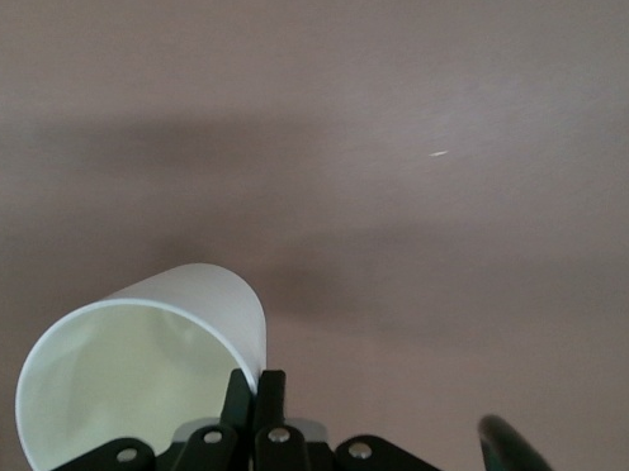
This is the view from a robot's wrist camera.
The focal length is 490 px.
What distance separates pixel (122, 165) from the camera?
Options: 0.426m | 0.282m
0.282m
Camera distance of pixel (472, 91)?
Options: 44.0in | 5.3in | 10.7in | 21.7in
10.7in
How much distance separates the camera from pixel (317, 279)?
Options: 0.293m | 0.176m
0.293m
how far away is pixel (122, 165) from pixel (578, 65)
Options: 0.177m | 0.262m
0.262m
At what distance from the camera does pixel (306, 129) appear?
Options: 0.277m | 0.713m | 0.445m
0.277m
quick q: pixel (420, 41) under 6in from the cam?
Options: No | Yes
No
